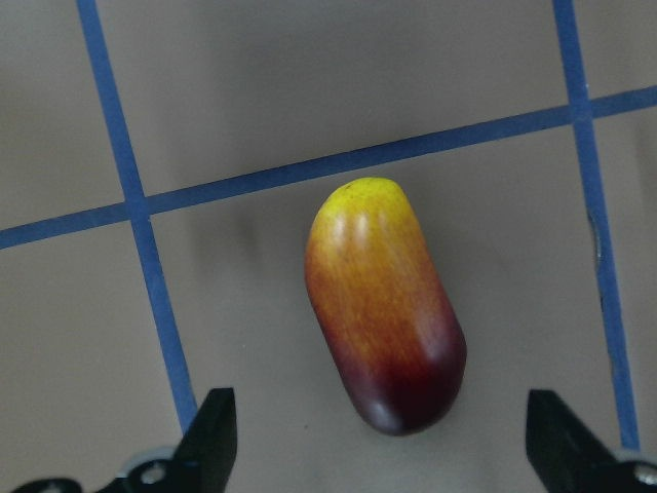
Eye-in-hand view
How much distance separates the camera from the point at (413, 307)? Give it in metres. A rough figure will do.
Approximately 0.21 metres.
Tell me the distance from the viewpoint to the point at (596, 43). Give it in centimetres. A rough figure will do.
Approximately 24 centimetres.
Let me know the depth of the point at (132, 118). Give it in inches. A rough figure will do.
Approximately 10 inches.
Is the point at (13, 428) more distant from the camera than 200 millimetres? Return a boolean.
True
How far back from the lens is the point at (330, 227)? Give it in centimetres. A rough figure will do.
Approximately 21 centimetres.
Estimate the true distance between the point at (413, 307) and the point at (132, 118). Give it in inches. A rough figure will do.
Approximately 7 inches.
